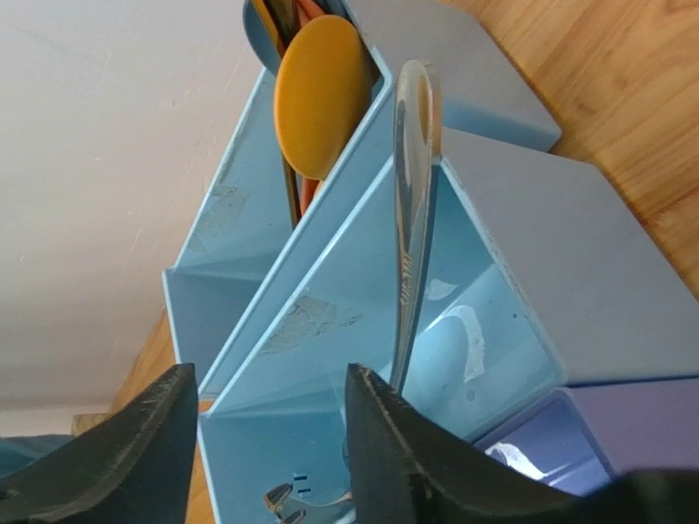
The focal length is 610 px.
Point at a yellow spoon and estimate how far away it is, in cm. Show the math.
Position in the image: (321, 86)
Opposite edges: (283, 152), (355, 30)
Apparent size = sqrt((355 - 283)^2 + (152 - 30)^2) = 142 px
True size ≈ 3.9 cm
Distance from the camera = focal length * true size / apparent size = 610 * 3.9 / 142 = 16.8 cm
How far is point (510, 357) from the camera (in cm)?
20.8
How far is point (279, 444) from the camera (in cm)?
26.9
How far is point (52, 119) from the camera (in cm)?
33.8
